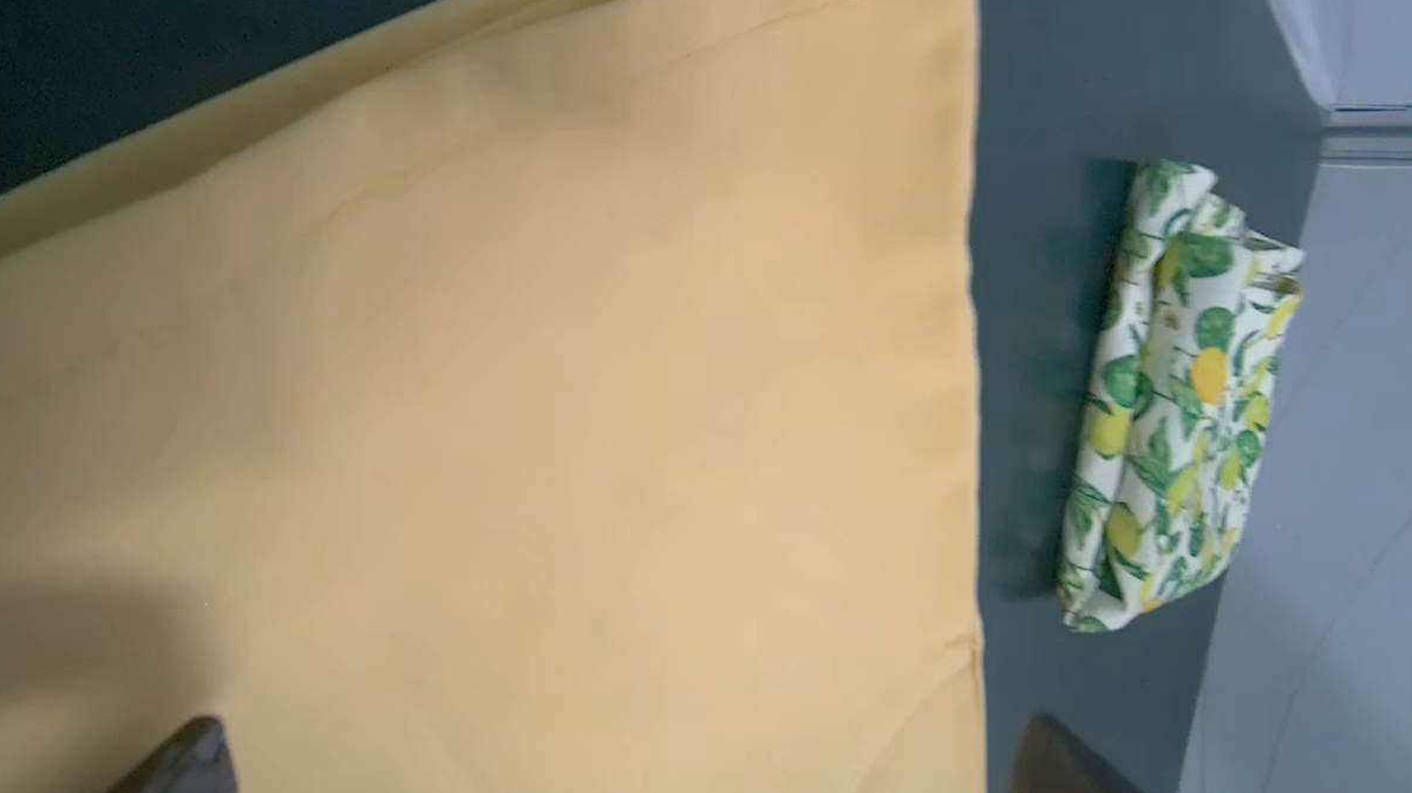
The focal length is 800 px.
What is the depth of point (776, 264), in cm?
16.9
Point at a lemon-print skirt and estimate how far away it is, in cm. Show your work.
Location: (1201, 302)
Endpoints: (1131, 619), (1225, 201)
Size in the image = sqrt((1225 - 1131)**2 + (619 - 201)**2) = 428 px
Real size ~ 16.9 cm
Depth = focal length * real size / size in the image = 800 * 16.9 / 428 = 31.6 cm
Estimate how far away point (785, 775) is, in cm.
20.1
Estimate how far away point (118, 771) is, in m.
0.111
